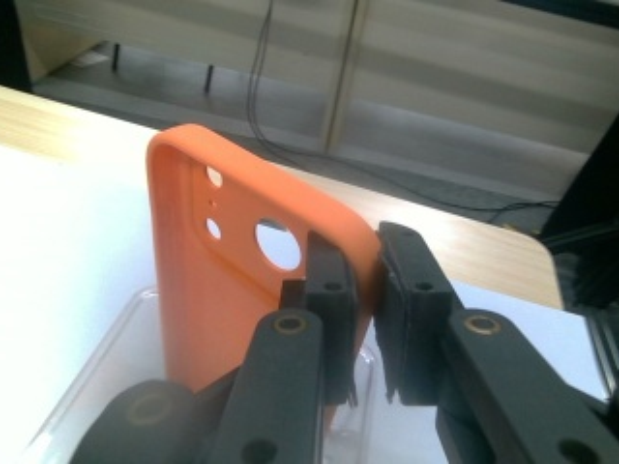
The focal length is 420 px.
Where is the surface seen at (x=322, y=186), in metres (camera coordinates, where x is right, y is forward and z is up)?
(0.012, 0.387, 0.042)

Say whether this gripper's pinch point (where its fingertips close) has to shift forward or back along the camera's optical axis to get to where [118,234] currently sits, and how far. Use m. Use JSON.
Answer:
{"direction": "forward", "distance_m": 0.173}

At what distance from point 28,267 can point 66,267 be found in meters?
0.021

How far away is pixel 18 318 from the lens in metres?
0.234

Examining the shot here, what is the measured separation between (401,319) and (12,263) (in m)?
0.267

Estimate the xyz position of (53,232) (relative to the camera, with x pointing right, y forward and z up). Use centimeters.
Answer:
(-16.7, 27.8, -0.1)

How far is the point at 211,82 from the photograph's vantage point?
1.864 m

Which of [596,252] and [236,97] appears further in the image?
[236,97]

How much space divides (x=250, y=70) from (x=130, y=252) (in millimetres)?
1256

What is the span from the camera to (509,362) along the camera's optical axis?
0.194 feet

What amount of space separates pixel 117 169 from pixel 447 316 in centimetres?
35.4

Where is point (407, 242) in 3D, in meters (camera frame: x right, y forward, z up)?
(0.023, 0.096, -0.002)

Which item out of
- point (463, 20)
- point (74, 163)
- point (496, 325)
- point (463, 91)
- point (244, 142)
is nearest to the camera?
point (496, 325)

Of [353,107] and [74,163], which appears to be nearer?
[74,163]

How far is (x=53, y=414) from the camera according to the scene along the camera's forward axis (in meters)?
0.202

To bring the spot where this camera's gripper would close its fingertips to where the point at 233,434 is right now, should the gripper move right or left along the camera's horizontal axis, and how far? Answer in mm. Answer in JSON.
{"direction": "left", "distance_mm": 21}

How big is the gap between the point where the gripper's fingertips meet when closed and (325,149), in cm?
150.7

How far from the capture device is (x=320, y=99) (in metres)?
1.716

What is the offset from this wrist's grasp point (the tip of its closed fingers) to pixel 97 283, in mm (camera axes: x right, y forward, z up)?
(-140, 144, -25)

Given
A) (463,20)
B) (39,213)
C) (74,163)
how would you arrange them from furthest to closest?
(463,20)
(74,163)
(39,213)

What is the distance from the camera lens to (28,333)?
0.228 meters

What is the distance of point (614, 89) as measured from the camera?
1.207 m

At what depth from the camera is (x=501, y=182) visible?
1599 mm

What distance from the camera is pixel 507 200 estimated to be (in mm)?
1567

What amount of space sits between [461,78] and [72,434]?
135.8 cm

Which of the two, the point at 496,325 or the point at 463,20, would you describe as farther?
the point at 463,20

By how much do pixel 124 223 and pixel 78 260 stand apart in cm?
3.9
